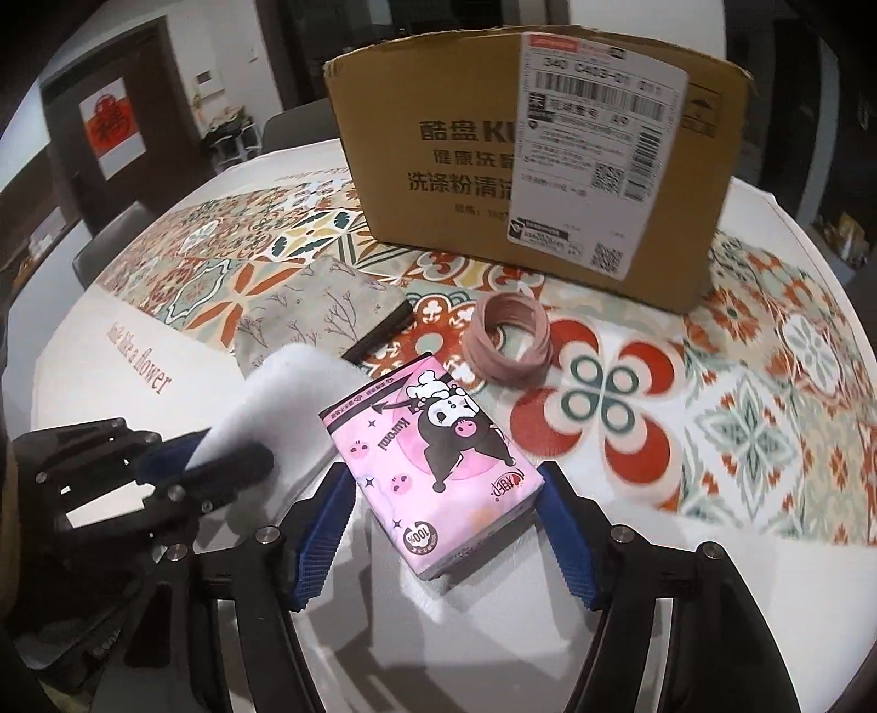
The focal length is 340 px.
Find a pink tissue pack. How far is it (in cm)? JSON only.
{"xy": [443, 479], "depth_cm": 10.0}
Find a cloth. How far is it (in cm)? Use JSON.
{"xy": [330, 305], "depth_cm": 19.0}
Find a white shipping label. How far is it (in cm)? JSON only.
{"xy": [598, 109], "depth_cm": 10.2}
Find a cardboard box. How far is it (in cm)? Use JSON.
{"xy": [409, 100], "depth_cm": 13.6}
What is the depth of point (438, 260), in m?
0.220
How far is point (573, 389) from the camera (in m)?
0.149
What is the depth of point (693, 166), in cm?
9.7
